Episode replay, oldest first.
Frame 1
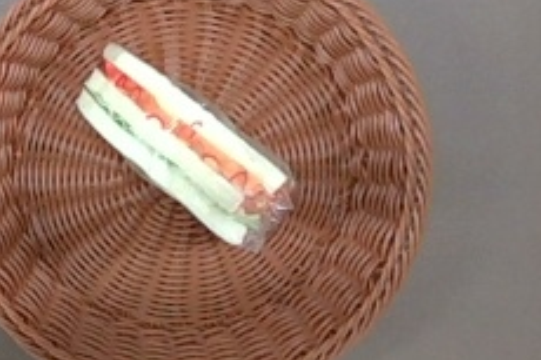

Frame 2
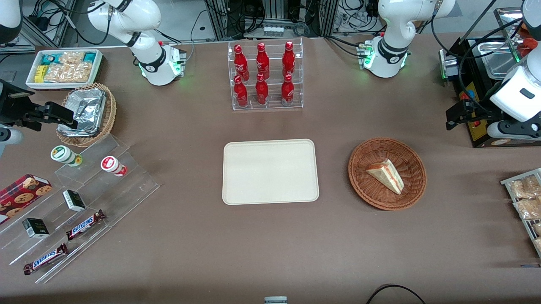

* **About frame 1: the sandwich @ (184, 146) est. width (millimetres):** 52
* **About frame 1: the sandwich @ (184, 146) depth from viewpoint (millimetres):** 502
